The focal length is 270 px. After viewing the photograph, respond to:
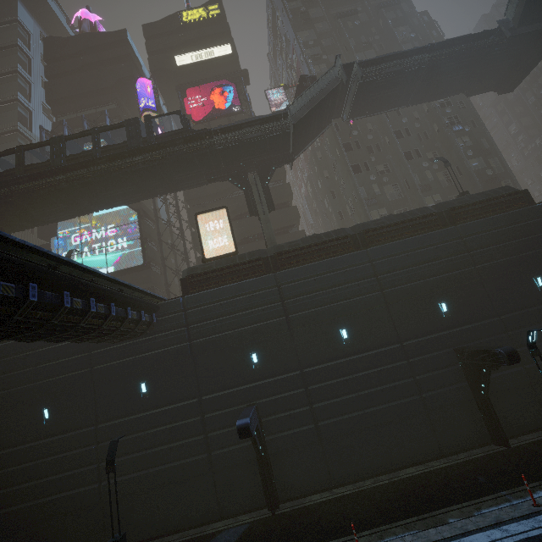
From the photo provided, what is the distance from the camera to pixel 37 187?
20.6 metres

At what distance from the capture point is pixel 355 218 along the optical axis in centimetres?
3127

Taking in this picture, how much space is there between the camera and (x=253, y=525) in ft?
41.8

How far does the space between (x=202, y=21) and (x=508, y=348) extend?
51.2 meters

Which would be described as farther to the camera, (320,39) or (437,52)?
(320,39)

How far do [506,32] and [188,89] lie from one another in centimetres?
3108

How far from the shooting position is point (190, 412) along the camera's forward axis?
15133mm

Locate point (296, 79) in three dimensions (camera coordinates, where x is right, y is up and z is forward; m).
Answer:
(3.63, 26.99, 38.12)

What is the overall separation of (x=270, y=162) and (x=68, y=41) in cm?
3984

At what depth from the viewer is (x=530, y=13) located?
21062 mm

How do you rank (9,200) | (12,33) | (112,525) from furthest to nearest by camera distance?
(12,33), (9,200), (112,525)

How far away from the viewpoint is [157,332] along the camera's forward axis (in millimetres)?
16438

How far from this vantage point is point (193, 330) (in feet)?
53.5

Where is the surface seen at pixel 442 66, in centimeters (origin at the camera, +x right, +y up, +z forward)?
(1454, 1735, 2298)

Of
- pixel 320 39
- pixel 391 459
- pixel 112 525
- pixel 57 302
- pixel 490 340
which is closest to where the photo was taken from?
pixel 57 302

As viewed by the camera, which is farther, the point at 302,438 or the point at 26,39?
the point at 26,39

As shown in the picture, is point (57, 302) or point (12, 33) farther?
point (12, 33)

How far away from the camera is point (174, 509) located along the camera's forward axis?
46.3 feet

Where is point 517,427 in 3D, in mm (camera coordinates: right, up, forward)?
(13107, -8324, 14438)

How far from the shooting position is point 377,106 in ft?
83.3

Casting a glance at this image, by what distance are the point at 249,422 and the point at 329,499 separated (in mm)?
6176

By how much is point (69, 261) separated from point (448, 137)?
122 ft

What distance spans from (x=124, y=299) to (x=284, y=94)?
5073 centimetres
